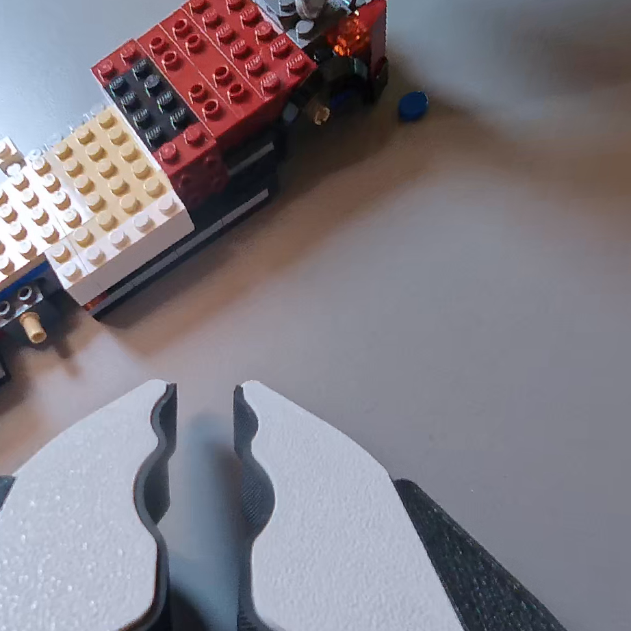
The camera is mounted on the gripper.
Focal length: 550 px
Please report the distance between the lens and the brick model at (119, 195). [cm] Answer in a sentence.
The brick model at (119, 195) sits 16.1 centimeters from the camera.
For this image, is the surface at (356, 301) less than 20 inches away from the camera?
Yep.
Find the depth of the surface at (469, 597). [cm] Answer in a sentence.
Seen from the camera, the surface at (469, 597) lies at a depth of 7.3 centimeters.
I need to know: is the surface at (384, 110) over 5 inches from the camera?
Yep.
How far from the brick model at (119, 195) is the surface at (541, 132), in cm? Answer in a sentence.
The direct distance between the surface at (541, 132) and the brick model at (119, 195) works out to 11.7 centimeters.
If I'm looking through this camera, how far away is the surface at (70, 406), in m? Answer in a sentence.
The surface at (70, 406) has a depth from the camera of 0.152 meters.
